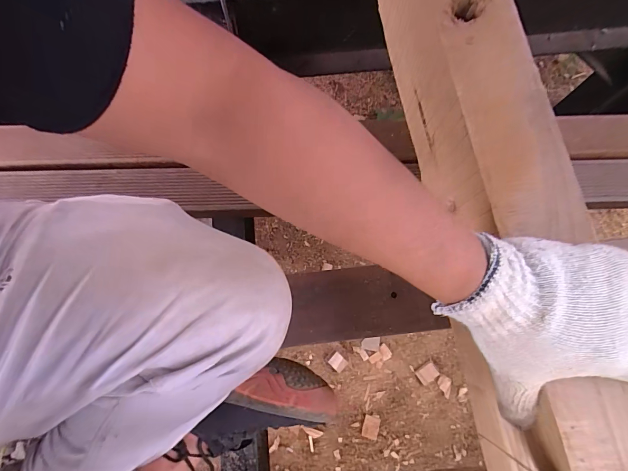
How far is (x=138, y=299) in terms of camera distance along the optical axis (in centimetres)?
28.7

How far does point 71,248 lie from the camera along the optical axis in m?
0.30

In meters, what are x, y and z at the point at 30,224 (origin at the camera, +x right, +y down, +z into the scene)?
(-0.259, -0.010, 0.315)

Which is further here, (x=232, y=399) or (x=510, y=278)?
(x=232, y=399)

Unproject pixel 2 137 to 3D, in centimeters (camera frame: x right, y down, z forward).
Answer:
(-47.8, -15.0, 53.1)

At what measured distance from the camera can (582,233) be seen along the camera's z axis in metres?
0.29

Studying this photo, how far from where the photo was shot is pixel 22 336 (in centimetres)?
28.5

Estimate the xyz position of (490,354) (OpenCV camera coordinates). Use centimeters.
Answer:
(13.5, 9.1, 26.2)

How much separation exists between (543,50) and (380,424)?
1.22 metres

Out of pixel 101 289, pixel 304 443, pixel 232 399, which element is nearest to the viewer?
pixel 101 289

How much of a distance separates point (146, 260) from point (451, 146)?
1.019 feet

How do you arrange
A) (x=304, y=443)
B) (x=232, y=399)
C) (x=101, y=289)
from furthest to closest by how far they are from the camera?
1. (x=304, y=443)
2. (x=232, y=399)
3. (x=101, y=289)

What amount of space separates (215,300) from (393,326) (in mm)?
235

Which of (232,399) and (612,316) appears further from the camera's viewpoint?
(232,399)

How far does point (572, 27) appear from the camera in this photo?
83.2 centimetres

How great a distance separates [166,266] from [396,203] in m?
0.20

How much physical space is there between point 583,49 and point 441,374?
107.9 centimetres

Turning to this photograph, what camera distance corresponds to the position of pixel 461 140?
0.33 metres

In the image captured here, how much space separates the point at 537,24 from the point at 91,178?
96.2 cm

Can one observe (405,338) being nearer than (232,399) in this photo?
No

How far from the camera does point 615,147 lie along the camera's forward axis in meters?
0.55

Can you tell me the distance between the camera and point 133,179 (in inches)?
20.29

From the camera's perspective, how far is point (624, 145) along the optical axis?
0.55 metres
